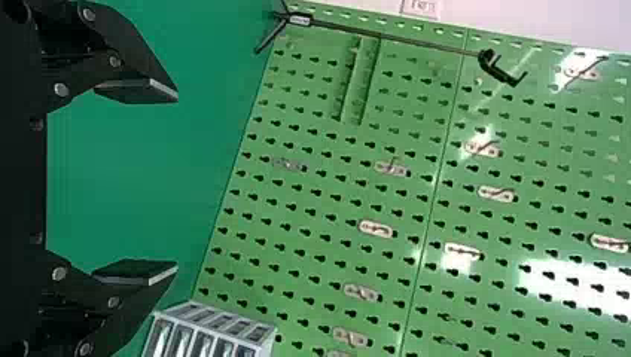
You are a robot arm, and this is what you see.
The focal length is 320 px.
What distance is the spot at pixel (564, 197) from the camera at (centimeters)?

It's about 73.2 centimeters away.

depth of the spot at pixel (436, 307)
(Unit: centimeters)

About 71.3 centimeters.

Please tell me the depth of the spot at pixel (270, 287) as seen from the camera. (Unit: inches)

I'd estimate 30.9 inches.

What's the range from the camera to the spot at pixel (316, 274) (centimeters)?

It's about 75.1 centimeters away.

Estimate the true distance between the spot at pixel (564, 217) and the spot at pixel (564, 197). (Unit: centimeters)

4.8 centimeters or so.

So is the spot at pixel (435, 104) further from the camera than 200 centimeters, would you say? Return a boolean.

false

